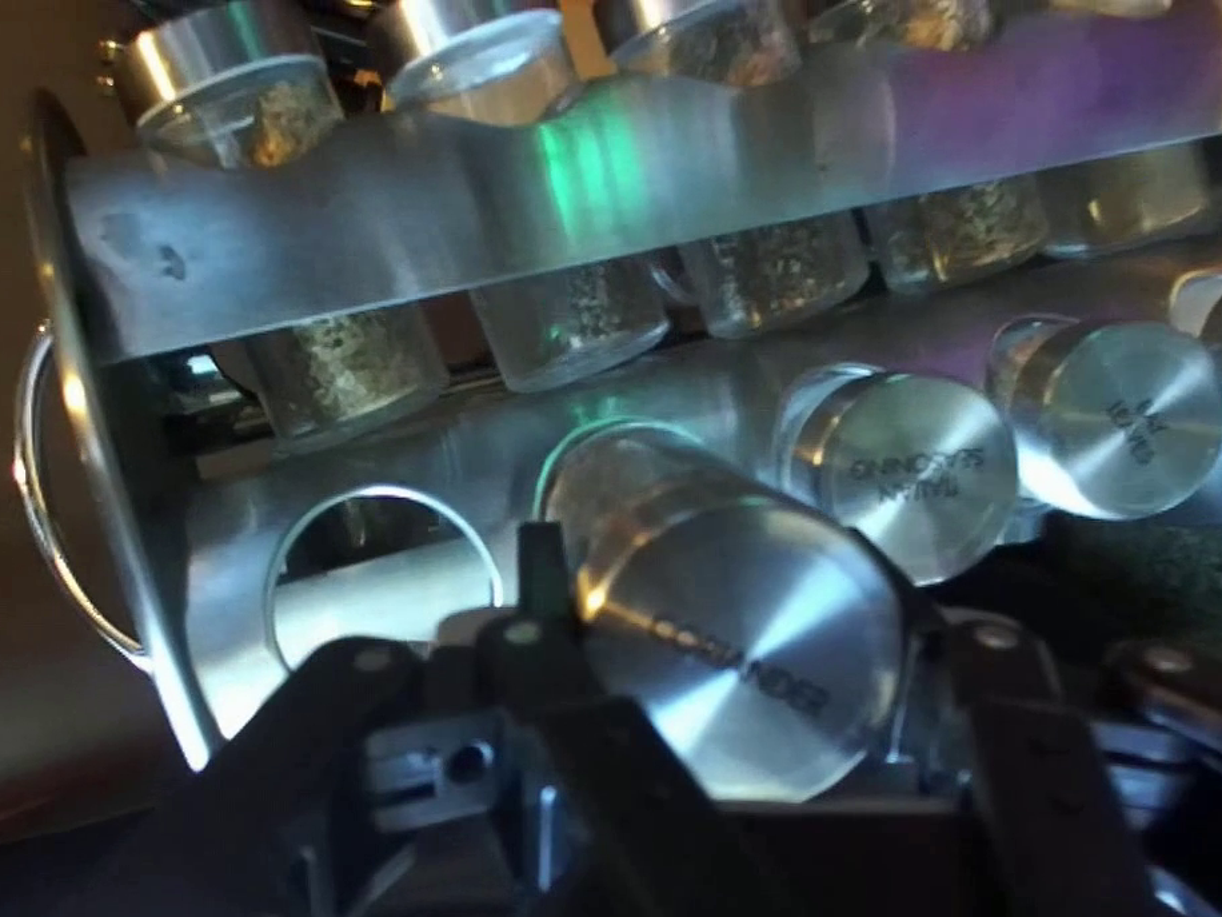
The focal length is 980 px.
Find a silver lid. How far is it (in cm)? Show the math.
Location: (897, 445)
Edge pixels: (811, 389), (1005, 529)
Size in pixels = sqrt((1005 - 811)**2 + (529 - 389)**2) = 239 px
Physical size ~ 4.9 cm
Depth = focal length * physical size / size in pixels = 980 * 4.9 / 239 = 20.1 cm
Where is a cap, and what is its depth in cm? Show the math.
Location: (1105, 389)
Edge pixels: (1102, 518), (1110, 323)
Size in pixels = sqrt((1110 - 1102)**2 + (518 - 323)**2) = 195 px
Physical size ~ 4.3 cm
Depth = focal length * physical size / size in pixels = 980 * 4.3 / 195 = 21.6 cm
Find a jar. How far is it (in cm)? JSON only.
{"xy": [476, 64], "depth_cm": 21.1}
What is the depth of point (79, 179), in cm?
19.0
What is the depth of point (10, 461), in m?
0.553
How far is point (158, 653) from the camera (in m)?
0.171
